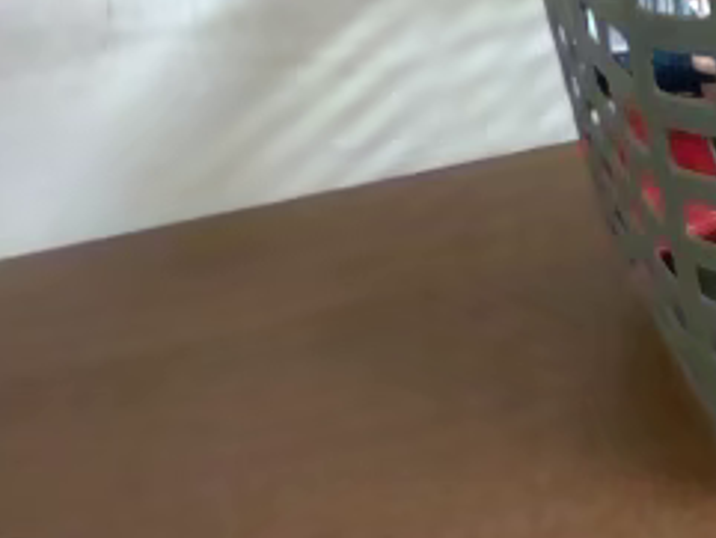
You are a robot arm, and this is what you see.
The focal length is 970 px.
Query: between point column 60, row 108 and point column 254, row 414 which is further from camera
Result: point column 60, row 108
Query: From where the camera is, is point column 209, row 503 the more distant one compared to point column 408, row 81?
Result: No
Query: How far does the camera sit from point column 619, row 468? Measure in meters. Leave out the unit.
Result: 0.353
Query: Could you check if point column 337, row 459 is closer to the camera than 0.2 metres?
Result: No
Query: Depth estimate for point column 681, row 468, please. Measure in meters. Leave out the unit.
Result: 0.343
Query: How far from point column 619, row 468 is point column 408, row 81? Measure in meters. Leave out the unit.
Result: 0.324
